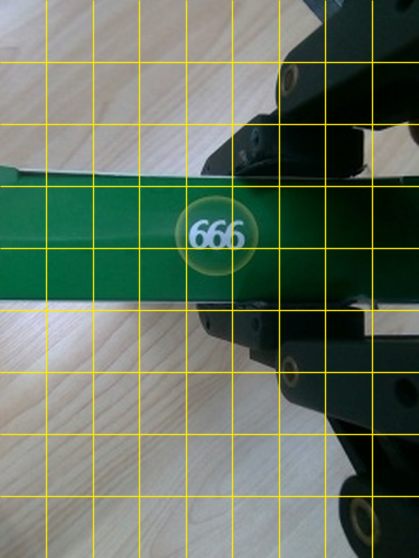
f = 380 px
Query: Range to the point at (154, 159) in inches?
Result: 9.3 inches.
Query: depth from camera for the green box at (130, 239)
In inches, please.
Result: 3.4 inches.
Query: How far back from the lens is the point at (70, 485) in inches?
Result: 8.5 inches.
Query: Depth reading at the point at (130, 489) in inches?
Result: 8.6 inches.
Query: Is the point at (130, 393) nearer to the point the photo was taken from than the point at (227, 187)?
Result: No.
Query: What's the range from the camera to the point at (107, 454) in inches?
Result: 8.6 inches.
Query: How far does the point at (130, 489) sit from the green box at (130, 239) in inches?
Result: 7.4 inches.
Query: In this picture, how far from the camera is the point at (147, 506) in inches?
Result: 8.6 inches.
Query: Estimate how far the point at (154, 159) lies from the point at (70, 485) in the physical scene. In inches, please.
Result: 7.9 inches.
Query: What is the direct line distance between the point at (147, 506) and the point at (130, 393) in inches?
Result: 2.6 inches.
